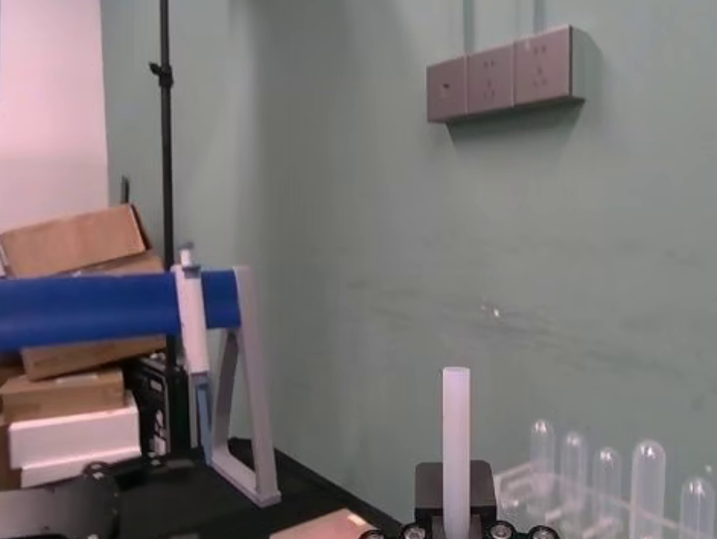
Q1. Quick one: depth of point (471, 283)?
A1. 91.2 centimetres

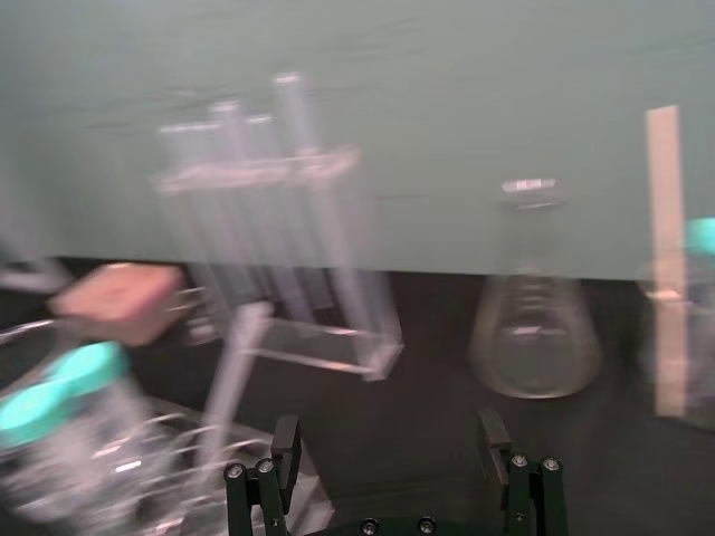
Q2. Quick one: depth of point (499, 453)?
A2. 15.2 centimetres

